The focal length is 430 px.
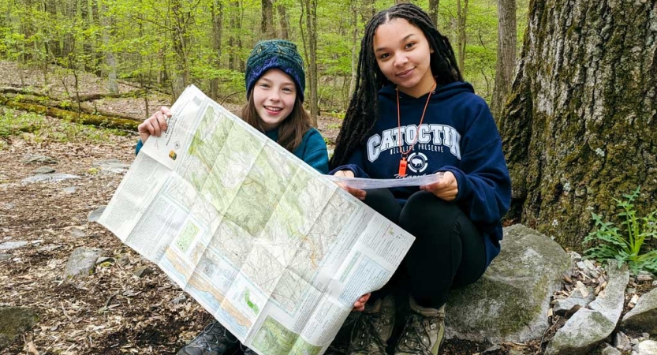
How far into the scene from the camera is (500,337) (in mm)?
1785

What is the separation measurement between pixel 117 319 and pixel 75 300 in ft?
1.18

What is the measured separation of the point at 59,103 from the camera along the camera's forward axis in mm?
8914

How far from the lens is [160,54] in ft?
27.6

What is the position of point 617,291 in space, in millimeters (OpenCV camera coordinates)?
(1247, 491, 1840)

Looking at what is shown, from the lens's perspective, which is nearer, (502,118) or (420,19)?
(420,19)

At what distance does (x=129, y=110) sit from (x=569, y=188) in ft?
35.9

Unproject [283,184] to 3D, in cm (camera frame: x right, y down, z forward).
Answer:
(-16, 3, 152)

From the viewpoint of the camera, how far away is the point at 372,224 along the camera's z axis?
56.1 inches

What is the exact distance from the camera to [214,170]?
1.62m

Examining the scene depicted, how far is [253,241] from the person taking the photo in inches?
60.7

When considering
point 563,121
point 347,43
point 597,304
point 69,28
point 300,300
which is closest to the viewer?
point 300,300

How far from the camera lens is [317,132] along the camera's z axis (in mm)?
1955

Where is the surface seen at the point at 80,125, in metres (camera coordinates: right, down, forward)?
(-4.42, -0.92, 7.59)

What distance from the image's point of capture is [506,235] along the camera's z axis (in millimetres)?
2266

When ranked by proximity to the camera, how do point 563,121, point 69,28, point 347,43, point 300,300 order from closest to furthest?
point 300,300 < point 563,121 < point 69,28 < point 347,43

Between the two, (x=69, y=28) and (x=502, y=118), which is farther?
(x=69, y=28)

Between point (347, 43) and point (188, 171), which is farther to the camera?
point (347, 43)

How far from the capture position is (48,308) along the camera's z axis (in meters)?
2.18

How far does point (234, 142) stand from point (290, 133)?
1.32ft

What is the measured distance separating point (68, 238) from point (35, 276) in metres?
0.58

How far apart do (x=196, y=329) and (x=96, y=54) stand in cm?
1654

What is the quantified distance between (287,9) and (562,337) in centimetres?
1029
